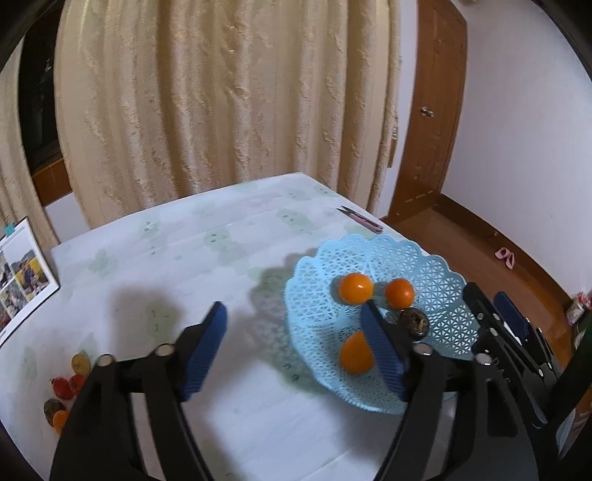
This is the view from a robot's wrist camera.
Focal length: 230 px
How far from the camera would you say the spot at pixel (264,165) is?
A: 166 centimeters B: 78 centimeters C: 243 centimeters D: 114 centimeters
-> B
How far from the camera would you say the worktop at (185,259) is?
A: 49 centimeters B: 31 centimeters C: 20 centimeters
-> B
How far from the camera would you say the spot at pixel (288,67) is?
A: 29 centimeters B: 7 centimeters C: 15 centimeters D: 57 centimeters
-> D
